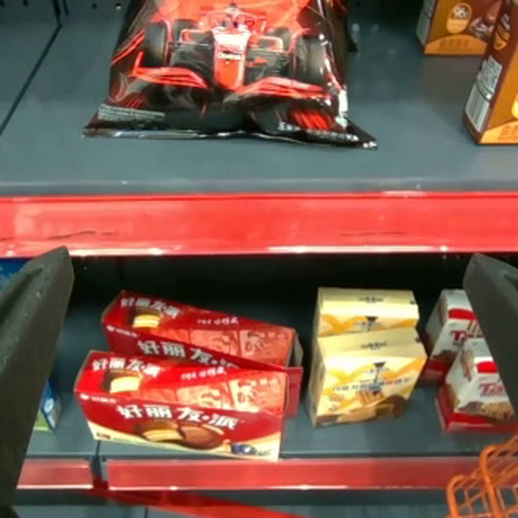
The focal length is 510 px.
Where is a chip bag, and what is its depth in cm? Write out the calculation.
Position in the image: (229, 65)
Edge pixels: (112, 63), (345, 73)
Size in pixels = √((345 - 112)² + (73 - 63)²) = 233 px
Physical size ≈ 16.7 cm
Distance = focal length · physical size / size in pixels = 510 · 16.7 / 233 = 36.6 cm
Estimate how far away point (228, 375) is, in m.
0.617
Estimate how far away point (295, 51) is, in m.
0.339
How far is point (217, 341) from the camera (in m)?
0.649
